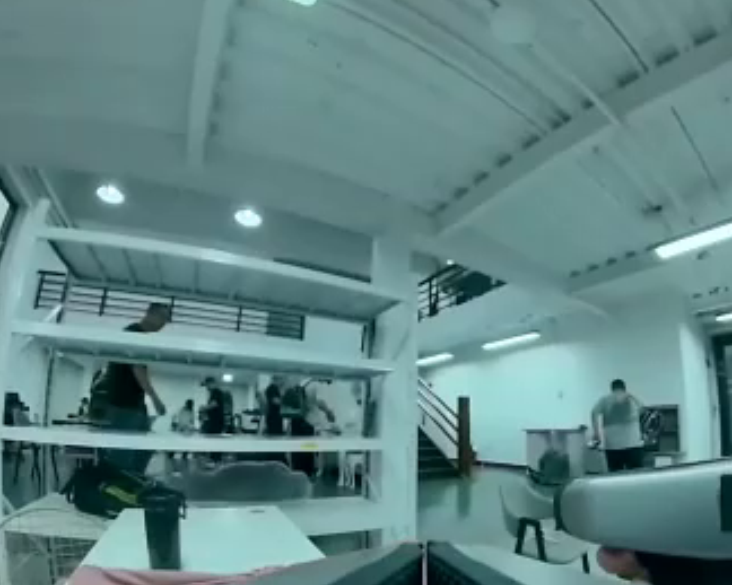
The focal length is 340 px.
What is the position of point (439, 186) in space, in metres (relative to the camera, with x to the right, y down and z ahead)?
(0.567, -0.867, 2.740)

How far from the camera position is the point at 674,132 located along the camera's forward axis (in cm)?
170.2

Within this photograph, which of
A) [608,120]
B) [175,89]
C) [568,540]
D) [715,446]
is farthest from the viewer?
[715,446]

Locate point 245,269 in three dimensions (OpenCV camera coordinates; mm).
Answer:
(-614, -125, 1773)

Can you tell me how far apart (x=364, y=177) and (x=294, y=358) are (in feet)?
5.432

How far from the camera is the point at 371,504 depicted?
1915 mm

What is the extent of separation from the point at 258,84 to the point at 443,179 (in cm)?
145.9

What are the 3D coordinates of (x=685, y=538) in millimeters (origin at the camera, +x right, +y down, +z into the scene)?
(106, 78, 64)

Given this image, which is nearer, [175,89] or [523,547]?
[523,547]

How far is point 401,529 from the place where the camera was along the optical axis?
178.0cm

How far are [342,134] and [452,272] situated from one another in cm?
334.9

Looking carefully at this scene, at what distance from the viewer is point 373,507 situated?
1863 mm

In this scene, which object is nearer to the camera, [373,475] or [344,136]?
[373,475]

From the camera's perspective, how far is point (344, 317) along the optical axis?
8.177ft

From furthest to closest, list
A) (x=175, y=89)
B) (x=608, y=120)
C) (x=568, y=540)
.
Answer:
(x=175, y=89), (x=608, y=120), (x=568, y=540)

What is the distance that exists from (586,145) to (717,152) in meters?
1.116

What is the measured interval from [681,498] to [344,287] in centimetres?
188.6

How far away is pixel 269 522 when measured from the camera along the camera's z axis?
103.4 cm

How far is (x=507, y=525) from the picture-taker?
1472 millimetres

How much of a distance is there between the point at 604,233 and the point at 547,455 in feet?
9.815

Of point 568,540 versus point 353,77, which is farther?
point 353,77

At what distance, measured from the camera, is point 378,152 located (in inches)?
97.53

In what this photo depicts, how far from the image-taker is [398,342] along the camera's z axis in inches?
83.08
